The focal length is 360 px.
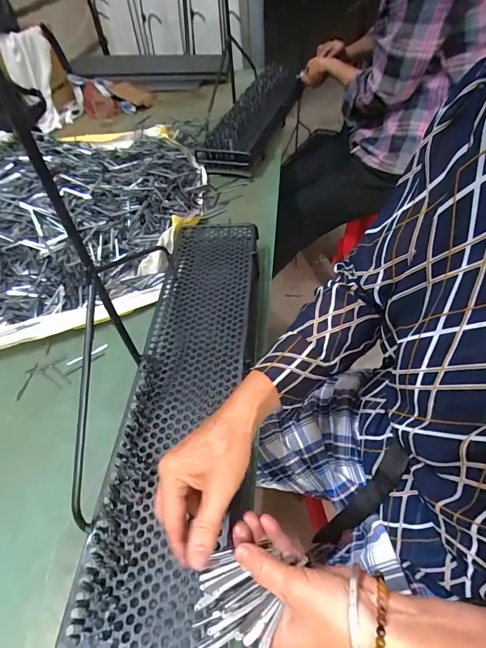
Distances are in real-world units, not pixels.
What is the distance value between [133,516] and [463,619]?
29.1cm

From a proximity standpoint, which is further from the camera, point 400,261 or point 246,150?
point 246,150

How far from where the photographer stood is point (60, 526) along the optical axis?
1.379 ft

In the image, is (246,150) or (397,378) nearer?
(397,378)

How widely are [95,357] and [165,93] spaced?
4.112 feet

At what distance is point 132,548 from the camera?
347 millimetres

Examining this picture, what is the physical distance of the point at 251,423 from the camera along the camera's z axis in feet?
1.024

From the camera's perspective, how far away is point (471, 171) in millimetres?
239

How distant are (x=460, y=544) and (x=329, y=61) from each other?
4.282 ft

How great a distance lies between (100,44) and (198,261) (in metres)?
2.444

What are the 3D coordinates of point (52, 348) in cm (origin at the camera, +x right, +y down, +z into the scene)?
(-32.1, 4.2, 59.9)

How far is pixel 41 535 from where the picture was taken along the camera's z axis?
1.370ft

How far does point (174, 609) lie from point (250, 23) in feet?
7.777

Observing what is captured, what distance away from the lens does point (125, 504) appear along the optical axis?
370 millimetres

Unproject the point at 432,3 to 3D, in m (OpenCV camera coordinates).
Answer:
(0.391, -0.659, 0.731)

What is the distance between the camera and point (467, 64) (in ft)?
2.671

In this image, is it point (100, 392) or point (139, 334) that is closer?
point (100, 392)

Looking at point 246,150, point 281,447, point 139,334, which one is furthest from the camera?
point 246,150

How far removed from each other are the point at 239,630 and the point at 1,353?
0.554m

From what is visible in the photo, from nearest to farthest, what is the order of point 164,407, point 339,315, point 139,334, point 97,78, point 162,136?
point 339,315
point 164,407
point 139,334
point 162,136
point 97,78

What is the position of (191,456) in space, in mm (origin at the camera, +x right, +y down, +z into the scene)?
(-44, 113, 301)

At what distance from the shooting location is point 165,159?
0.938 m

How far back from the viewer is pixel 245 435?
309mm
